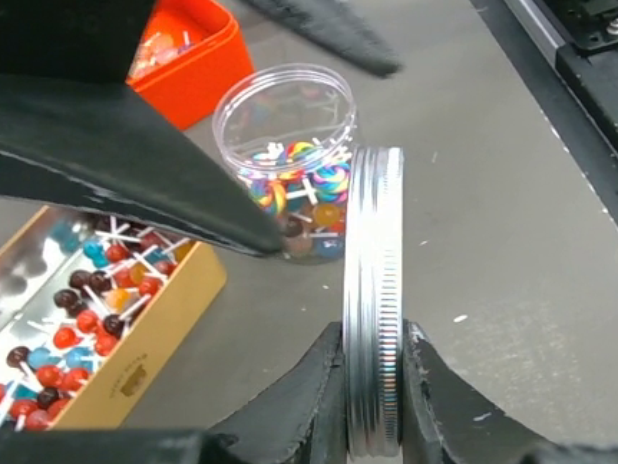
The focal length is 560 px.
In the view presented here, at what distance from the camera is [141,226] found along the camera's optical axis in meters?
0.411

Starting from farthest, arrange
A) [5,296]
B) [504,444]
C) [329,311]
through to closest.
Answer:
1. [5,296]
2. [329,311]
3. [504,444]

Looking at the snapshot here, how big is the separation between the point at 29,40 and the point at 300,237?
0.226 metres

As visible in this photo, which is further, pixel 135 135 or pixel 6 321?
pixel 6 321

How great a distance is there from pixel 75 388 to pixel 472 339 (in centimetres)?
24.3

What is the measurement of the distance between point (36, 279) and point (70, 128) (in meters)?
0.289

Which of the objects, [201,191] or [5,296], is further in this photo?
[5,296]

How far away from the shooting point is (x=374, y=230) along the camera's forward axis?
0.396 ft

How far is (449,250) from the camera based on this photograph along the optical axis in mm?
364

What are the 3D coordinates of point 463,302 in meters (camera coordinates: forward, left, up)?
(0.339, -0.096, -0.044)

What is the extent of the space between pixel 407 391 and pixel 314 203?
0.804ft

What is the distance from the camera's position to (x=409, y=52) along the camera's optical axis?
0.496 m

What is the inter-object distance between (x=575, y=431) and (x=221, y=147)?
0.829 feet

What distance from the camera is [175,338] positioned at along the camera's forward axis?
1.188 ft

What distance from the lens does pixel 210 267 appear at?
36.7cm

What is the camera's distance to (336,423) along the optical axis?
0.304ft

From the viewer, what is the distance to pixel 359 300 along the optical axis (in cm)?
11.5

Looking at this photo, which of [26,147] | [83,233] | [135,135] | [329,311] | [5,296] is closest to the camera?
[26,147]

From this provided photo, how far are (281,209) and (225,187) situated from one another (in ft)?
0.612

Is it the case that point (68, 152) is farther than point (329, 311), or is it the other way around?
point (329, 311)

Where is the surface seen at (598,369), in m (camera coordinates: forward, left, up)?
(0.294, -0.162, -0.077)

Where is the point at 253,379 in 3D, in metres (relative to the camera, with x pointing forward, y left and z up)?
(0.340, 0.033, -0.090)

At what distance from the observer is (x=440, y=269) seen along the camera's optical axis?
1.170 ft
